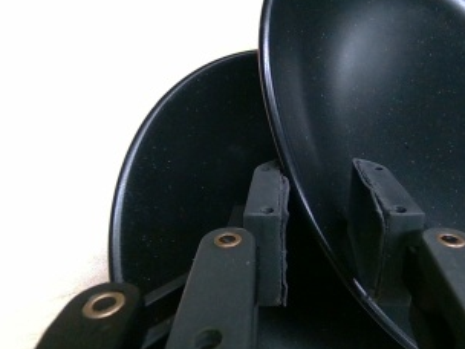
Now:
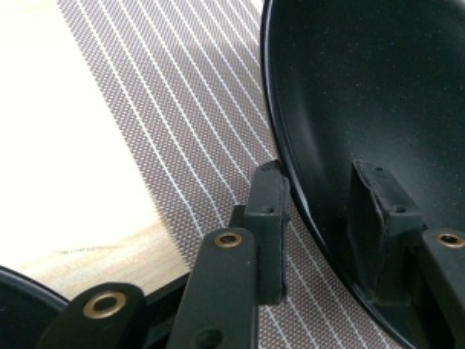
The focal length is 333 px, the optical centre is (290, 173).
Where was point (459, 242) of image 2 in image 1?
on the gripper
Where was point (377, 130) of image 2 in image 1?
moved
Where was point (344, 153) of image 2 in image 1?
moved
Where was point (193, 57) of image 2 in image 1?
hidden
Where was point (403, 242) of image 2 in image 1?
on the gripper
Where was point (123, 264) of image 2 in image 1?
hidden
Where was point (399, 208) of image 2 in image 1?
on the gripper
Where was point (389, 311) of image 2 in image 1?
on the gripper
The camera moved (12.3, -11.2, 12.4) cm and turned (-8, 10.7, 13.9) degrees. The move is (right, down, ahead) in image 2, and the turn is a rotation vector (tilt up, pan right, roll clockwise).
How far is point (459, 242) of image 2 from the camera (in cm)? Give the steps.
Match in image 1: it moves with the camera, so can't triangulate
Depth ≈ 6.9 cm
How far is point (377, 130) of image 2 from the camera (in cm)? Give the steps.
Match in image 1: it moved, so can't triangulate
Depth ≈ 16.0 cm
